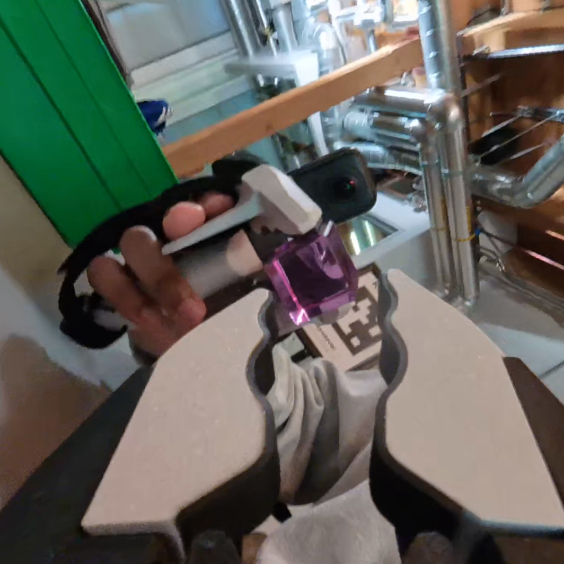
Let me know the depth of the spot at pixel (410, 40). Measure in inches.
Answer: 121
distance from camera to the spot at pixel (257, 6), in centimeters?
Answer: 534
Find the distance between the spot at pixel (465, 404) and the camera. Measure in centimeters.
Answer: 8
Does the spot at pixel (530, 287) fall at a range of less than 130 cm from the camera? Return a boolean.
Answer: False
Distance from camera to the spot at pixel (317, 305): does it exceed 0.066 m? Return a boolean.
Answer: True
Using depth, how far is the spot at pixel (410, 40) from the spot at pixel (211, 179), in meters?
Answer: 3.44
